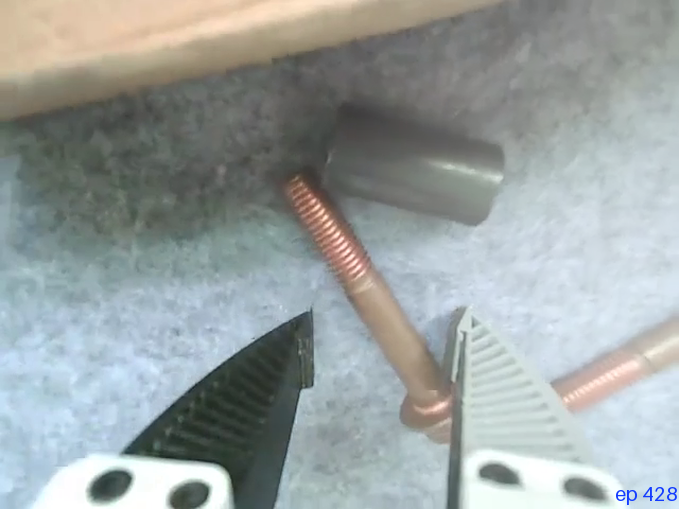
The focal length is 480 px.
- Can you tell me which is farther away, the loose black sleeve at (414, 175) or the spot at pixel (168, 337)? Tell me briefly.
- The spot at pixel (168, 337) is more distant.
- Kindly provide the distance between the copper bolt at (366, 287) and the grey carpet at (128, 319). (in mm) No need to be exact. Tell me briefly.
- Close to 57 millimeters.
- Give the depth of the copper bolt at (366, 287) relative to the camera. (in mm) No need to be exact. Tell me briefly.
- About 101 millimeters.
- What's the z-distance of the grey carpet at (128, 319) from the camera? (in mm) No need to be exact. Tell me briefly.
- Somewhere near 113 millimeters.
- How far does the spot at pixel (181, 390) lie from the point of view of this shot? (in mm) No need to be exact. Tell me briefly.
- Roughly 121 millimeters.
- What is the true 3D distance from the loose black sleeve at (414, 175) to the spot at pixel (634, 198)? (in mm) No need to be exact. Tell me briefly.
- It comes to 51 millimeters.
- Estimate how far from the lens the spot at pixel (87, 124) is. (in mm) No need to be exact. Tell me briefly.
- Roughly 95 millimeters.
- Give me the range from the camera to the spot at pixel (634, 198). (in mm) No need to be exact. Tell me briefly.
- It's 99 millimeters away.
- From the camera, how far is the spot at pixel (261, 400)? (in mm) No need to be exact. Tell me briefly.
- Depth: 95 millimeters.
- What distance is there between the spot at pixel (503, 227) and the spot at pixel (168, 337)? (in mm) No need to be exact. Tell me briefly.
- Around 80 millimeters.
